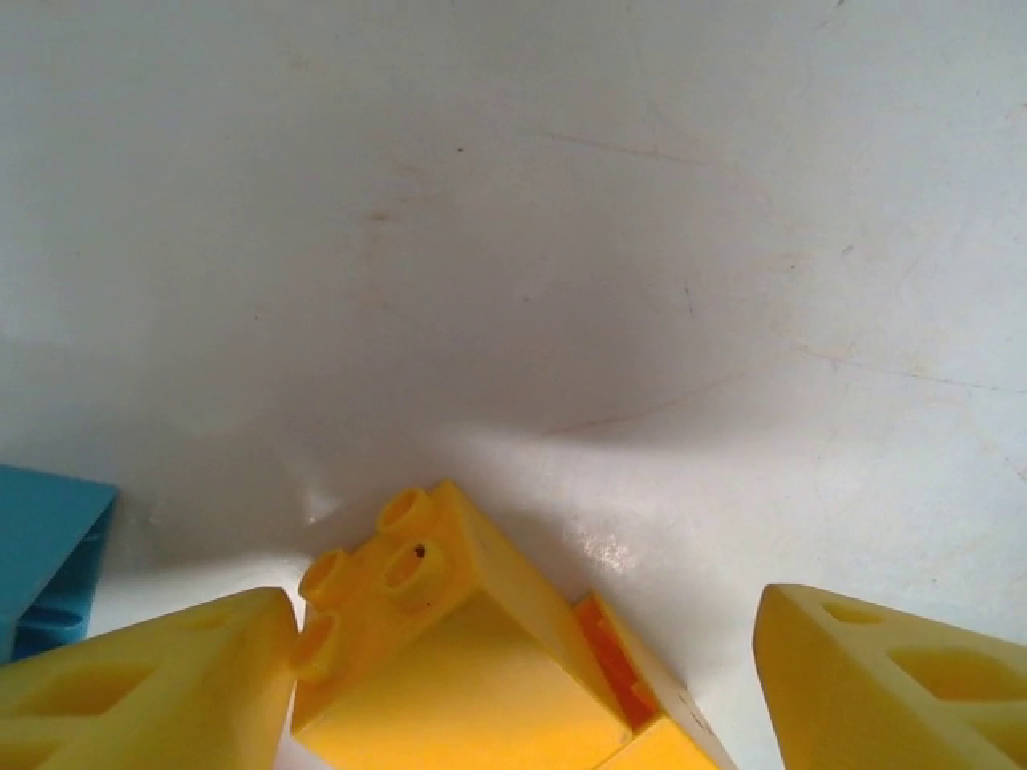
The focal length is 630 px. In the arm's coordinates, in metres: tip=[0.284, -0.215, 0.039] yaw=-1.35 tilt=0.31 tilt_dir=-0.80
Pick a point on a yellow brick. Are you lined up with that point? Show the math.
Yellow brick: pixel (435, 644)
Spot straight below the gripper: (524, 618)
Error right in the image ≈ -0.014 m
Error up in the image ≈ 0.007 m, after correcting for the viewing angle (in raw pixels, the point is below the landing spot)
Image right, in the arm's axes = (cos(yaw), sin(yaw)) = (cos(-1.35), sin(-1.35)) = (0.219, -0.976)
Image up, in the arm's axes = (-sin(yaw), cos(yaw)) = (0.976, 0.219)
Move = error right × image right + error up × image up = -0.014 × (0.219, -0.976) + 0.007 × (0.976, 0.219) = (0.004, 0.015) m
Goal = tip + move = (0.284, -0.215) + (0.004, 0.015) = (0.288, -0.200) m
Length of the move = √(0.004² + 0.015²) = 0.016 m
Lined up (within 0.02 m)? 0.016 < 0.02, so yes
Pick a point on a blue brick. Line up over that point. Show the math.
Blue brick: pixel (48, 554)
Spot straight below the gripper: (524, 618)
Error right in the image ≈ -0.062 m
Error up in the image ≈ 0.016 m
Image right, in the arm's axes = (cos(yaw), sin(yaw)) = (cos(-1.35), sin(-1.35)) = (0.219, -0.976)
Image up, in the arm's axes = (-sin(yaw), cos(yaw)) = (0.976, 0.219)
Move = error right × image right + error up × image up = -0.062 × (0.219, -0.976) + 0.016 × (0.976, 0.219) = (0.002, 0.064) m
Goal = tip + move = (0.284, -0.215) + (0.002, 0.064) = (0.286, -0.151) m
Length of the move = √(0.002² + 0.064²) = 0.064 m
Already lined up (within 0.02 m)? 0.064 ≥ 0.02, so no
